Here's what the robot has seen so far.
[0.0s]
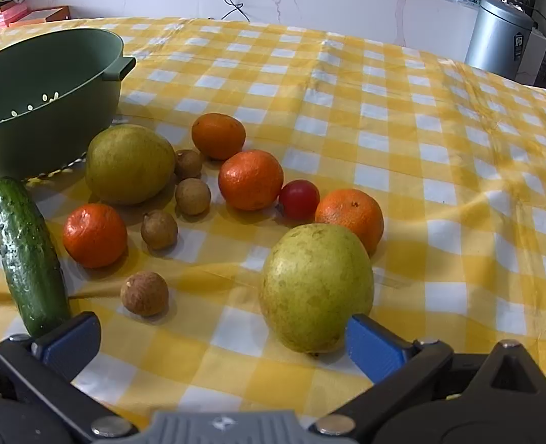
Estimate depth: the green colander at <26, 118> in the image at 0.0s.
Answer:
220 millimeters
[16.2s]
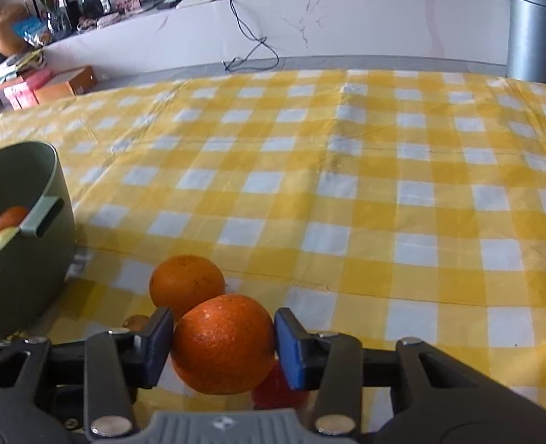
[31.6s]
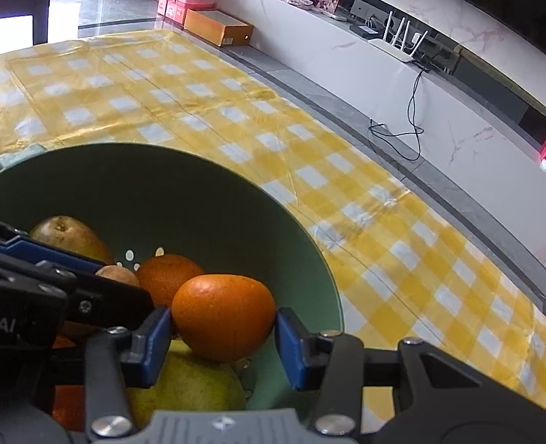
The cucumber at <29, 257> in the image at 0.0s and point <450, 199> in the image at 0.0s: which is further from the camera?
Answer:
point <450, 199> in the image at 0.0s
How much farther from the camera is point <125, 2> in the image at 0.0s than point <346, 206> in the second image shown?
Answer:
1313 millimeters
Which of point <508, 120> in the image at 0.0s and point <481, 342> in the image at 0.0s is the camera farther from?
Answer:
point <508, 120> in the image at 0.0s
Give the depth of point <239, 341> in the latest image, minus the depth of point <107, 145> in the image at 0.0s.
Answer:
-101 millimeters
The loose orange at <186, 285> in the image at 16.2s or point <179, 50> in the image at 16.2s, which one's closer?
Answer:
the loose orange at <186, 285> in the image at 16.2s
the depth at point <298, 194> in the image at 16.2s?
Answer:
294 millimeters
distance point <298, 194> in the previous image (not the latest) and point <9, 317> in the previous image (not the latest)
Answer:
229 millimeters
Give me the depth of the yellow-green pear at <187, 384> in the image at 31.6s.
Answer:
144 millimeters
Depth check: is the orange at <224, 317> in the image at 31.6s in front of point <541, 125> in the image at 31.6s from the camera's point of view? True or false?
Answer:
true
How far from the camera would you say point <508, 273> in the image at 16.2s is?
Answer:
211 millimeters
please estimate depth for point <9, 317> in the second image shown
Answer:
201 millimeters
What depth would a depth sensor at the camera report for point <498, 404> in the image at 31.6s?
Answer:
58 millimeters
